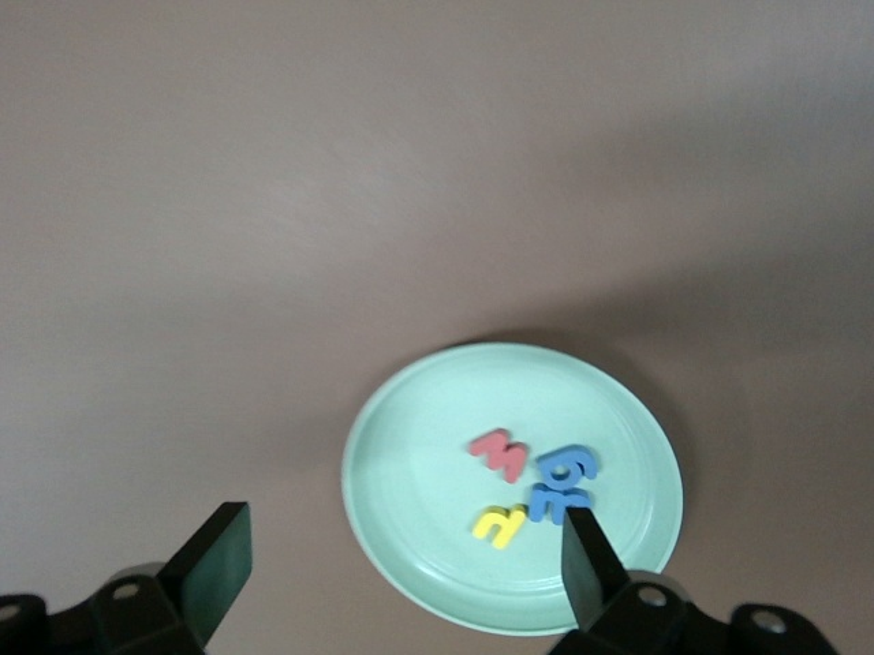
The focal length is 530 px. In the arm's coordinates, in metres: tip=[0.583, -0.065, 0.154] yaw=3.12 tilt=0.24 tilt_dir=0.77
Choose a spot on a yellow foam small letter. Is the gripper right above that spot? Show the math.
Yellow foam small letter: at (508, 521)
Spot straight below the gripper: (468, 370)
Offset right in the image: about 0.024 m
Offset up in the image: about -0.102 m
Image right, in the arm's axes = (cos(yaw), sin(yaw)) = (cos(3.12), sin(3.12)) = (-1.000, 0.022)
Image up, in the arm's axes = (-sin(yaw), cos(yaw)) = (-0.022, -1.000)
Move = offset right * image right + offset up * image up = 0.024 * (-1.000, 0.022) + (-0.102) * (-0.022, -1.000) = (-0.022, 0.103) m
Target = tip + move = (0.583, -0.065) + (-0.022, 0.103) = (0.561, 0.038) m
Distance to move = sqrt((-0.022)^2 + 0.103^2) = 0.105 m
Lined up (within 0.02 m)? 0.105 >= 0.02, so no
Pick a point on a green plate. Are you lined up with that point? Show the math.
Green plate: at (417, 491)
Spot straight below the gripper: (468, 370)
Offset right in the image: about -0.036 m
Offset up in the image: about -0.088 m
Image right, in the arm's axes = (cos(yaw), sin(yaw)) = (cos(3.12), sin(3.12)) = (-1.000, 0.022)
Image up, in the arm's axes = (-sin(yaw), cos(yaw)) = (-0.022, -1.000)
Move = offset right * image right + offset up * image up = -0.036 * (-1.000, 0.022) + (-0.088) * (-0.022, -1.000) = (0.038, 0.087) m
Target = tip + move = (0.583, -0.065) + (0.038, 0.087) = (0.621, 0.022) m
Distance to move = sqrt(0.038^2 + 0.087^2) = 0.095 m
Lined up (within 0.02 m)? 0.095 >= 0.02, so no
